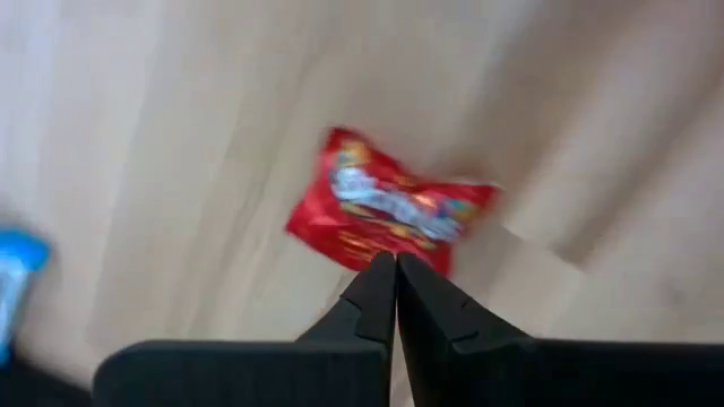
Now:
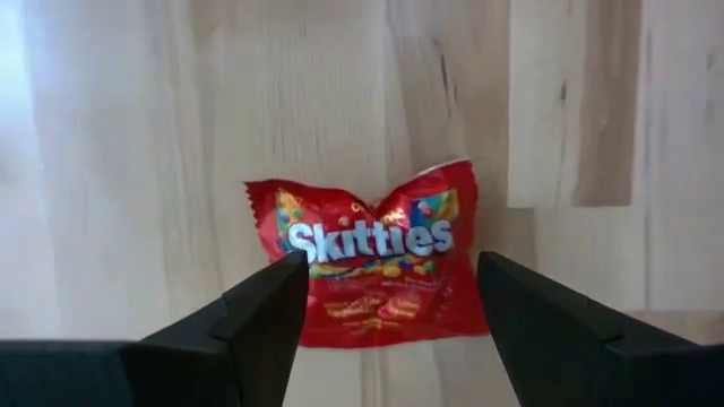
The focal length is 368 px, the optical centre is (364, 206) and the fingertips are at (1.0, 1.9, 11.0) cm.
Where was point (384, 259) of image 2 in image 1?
[398, 223]
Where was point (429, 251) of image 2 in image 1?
[433, 233]
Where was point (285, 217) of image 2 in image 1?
[345, 158]
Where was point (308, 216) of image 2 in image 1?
[363, 167]
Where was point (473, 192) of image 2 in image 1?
[487, 209]
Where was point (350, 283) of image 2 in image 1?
[365, 224]
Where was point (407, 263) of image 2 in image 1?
[413, 234]
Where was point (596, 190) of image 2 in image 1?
[568, 249]
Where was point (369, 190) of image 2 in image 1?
[415, 165]
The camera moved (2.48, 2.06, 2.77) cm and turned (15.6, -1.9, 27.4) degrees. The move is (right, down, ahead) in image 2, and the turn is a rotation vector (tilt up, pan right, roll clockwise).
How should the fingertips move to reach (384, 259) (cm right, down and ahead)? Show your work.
Same point in image 1: (398, 223)
Lens distortion: small
With the camera's turn undone = (398, 223) rotated by (-15.6, 1.9, -27.4) degrees = (440, 302)
Disparity in x = 440 − 384 = 56 px
Pixels from centre = 440 − 364 = 76 px
Depth = (focal length × move right − pixels from centre × move ahead) / disparity = (368 × 2.48 − 76 × 2.77) / 56 = (912.64 − 210.52) / 56 = 702.12 / 56 = 12.5 cm
Right of the camera = (x − centre x) × depth / focal length = (384 − 364) × 12.5 / 368 = 0.7 cm
Down from the camera = (y − centre y) × depth / focal length = (259 − 206) × 12.5 / 368 = 1.8 cm
Offset = (right, down, depth) − fingertips = (0.7, 1.8, 12.5) − (1.0, 1.9, 11.0) = (-0.3, -0.1, 1.5) cm
If I closed now, would that point be between the fingertips? maybe
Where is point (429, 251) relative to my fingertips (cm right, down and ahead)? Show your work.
Same point in image 1: (433, 233)
Lens distortion: small
With the camera's turn undone = (433, 233) rotated by (-15.6, 1.9, -27.4) degrees = (478, 294)
Disparity in x = 478 − 429 = 49 px
Pixels from centre = 478 − 364 = 114 px
Depth = (focal length × move right − pixels from centre × move ahead) / disparity = (368 × 2.48 − 114 × 2.77) / 49 = (912.64 − 315.78) / 49 = 596.86 / 49 = 12.2 cm
Right of the camera = (x − centre x) × depth / focal length = (429 − 364) × 12.2 / 368 = 2.2 cm
Down from the camera = (y − centre y) × depth / focal length = (251 − 206) × 12.2 / 368 = 1.5 cm
Offset = (right, down, depth) − fingertips = (2.2, 1.5, 12.2) − (1.0, 1.9, 11.0) = (1.2, -0.4, 1.2) cm
If I closed now, would that point be between the fingertips? maybe
